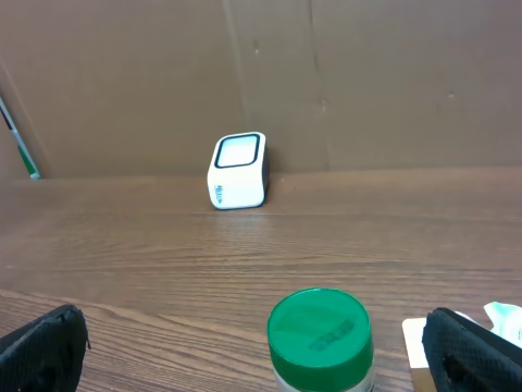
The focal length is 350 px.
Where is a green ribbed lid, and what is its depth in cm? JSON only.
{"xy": [320, 331], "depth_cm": 21.7}
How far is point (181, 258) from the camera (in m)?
0.470
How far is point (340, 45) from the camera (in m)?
0.536
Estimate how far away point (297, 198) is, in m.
0.560
